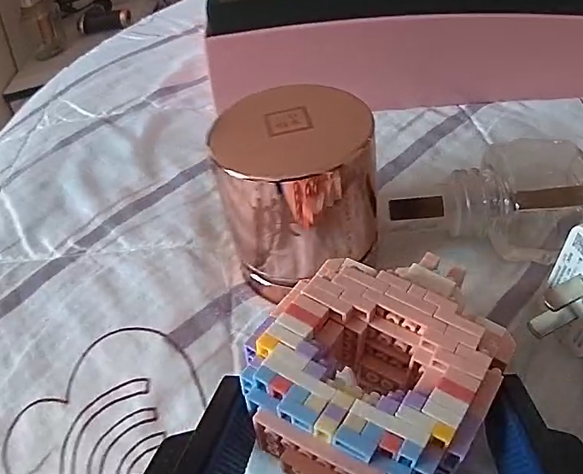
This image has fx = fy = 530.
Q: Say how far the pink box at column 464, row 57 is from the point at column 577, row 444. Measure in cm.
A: 18.6 centimetres.
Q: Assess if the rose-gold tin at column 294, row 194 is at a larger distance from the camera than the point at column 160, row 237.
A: No.
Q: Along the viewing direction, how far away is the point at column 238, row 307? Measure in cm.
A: 15.6 centimetres.
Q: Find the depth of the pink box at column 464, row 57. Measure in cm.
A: 21.9 centimetres.
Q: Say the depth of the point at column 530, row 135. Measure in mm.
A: 213 millimetres.
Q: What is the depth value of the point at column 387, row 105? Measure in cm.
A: 23.3 centimetres.
